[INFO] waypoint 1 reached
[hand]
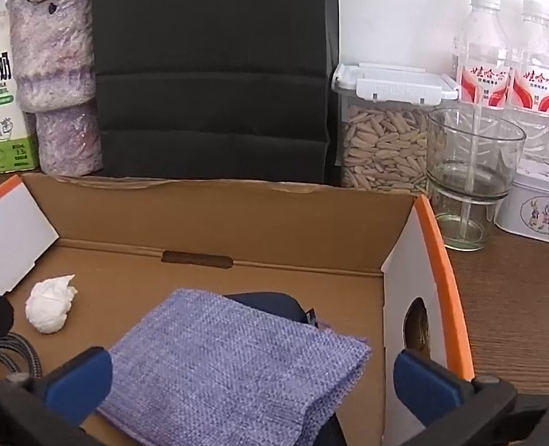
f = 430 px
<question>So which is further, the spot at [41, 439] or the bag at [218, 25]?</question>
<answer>That's the bag at [218, 25].</answer>
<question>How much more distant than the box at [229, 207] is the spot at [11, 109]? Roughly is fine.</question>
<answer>The spot at [11, 109] sits 18 centimeters further back.</answer>
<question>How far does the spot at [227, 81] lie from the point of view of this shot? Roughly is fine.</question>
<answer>Around 41 centimeters.</answer>
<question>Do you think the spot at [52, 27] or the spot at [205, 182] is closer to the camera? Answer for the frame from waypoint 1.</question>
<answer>The spot at [205, 182] is nearer the lens.</answer>
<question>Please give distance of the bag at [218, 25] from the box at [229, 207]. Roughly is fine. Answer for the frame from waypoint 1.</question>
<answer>Approximately 19 centimeters.</answer>
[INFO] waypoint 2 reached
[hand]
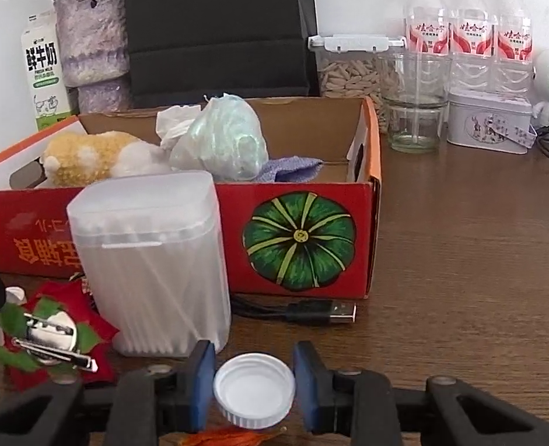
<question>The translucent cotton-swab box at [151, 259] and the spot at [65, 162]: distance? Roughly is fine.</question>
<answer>It comes to 22 centimeters.</answer>
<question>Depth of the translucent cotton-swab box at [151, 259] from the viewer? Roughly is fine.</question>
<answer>It's about 18 centimeters away.</answer>
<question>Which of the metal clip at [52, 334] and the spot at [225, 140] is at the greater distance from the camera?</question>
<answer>I'd go with the spot at [225, 140].</answer>
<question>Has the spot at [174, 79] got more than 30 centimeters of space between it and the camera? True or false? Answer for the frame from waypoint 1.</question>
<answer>True.</answer>
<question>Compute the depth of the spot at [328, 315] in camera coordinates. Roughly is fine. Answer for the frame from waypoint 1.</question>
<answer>It's about 29 centimeters away.</answer>
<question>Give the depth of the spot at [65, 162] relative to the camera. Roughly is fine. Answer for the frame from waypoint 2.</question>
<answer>That's 34 centimeters.</answer>
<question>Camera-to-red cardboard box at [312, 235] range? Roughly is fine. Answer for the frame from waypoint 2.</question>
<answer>Its depth is about 22 centimeters.</answer>
